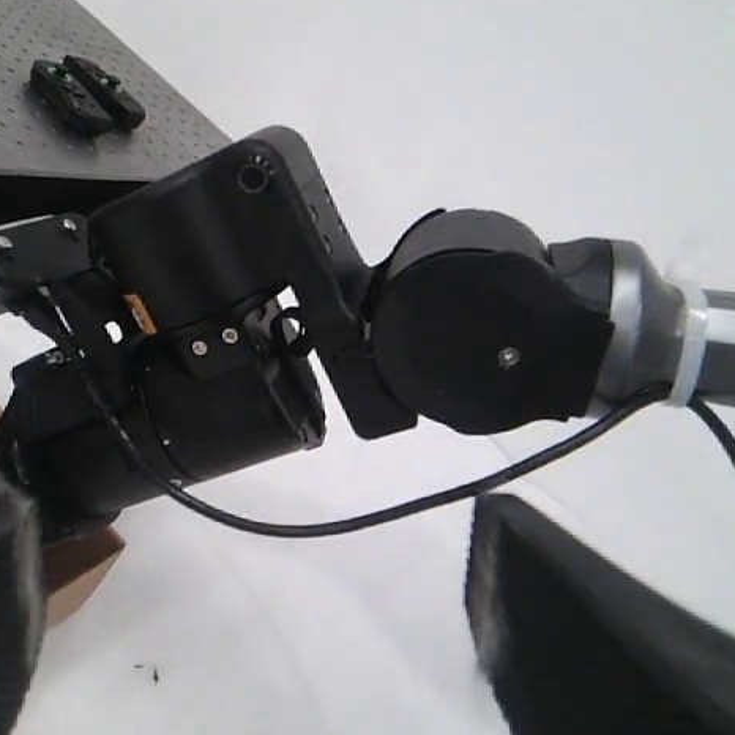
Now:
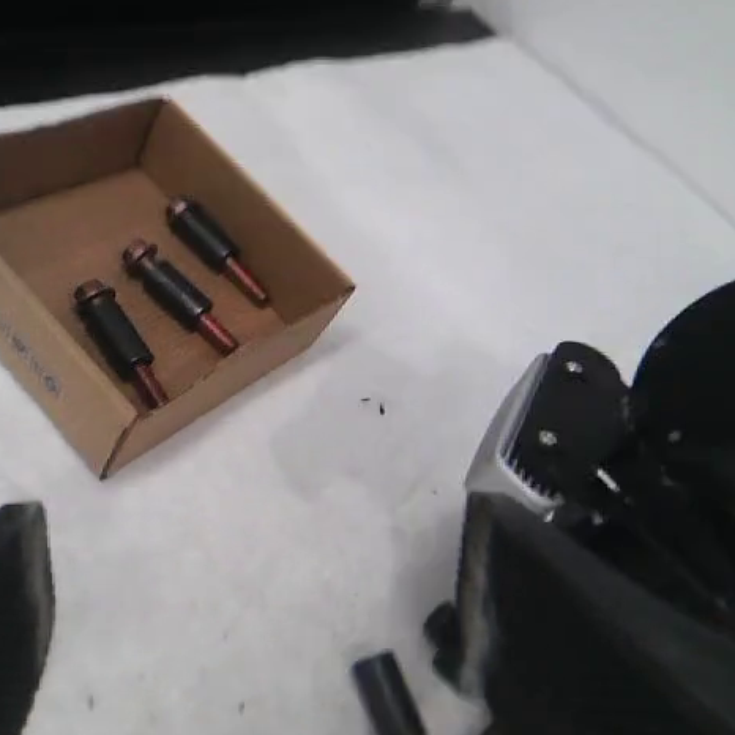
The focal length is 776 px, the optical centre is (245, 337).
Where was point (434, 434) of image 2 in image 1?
[216, 697]
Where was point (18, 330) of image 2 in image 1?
out of view
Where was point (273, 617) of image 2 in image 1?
out of view
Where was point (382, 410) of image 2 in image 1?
[156, 678]
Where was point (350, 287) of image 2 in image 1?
[121, 545]
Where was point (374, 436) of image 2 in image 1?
[149, 708]
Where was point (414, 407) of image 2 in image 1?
[195, 667]
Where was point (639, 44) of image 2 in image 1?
hidden
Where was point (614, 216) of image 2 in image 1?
[395, 439]
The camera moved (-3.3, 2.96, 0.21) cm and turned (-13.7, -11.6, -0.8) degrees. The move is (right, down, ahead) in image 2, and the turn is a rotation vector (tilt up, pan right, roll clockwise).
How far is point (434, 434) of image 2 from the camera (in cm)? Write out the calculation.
Match in image 1: (216, 697)
Lens distortion: small
Corrected for the turn = (216, 697) rotated by (13.7, 11.6, 0.8) degrees = (368, 494)
Disparity in x = 368 - 434 = -66 px
Pixels from centre = 368 - 245 = 123 px
Depth = (focal length * move right - pixels from centre * move ahead) / disparity = (776 * (-3.3) - 123 * 0.21) / (-66) = (-2560.8 - 25.83) / (-66) = -2586.63 / (-66) = 39.2 cm
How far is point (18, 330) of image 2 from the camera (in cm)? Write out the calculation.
Match in image 1: out of view, so can't triangulate
Depth: about 30.9 cm
